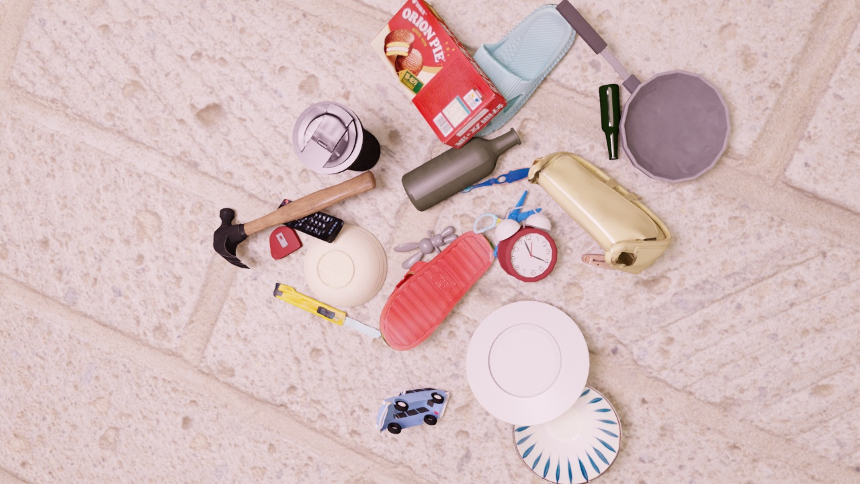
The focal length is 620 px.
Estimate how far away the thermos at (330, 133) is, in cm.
99.2
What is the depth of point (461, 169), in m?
1.005
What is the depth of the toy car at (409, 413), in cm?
104.9
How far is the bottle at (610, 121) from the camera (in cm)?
102.4
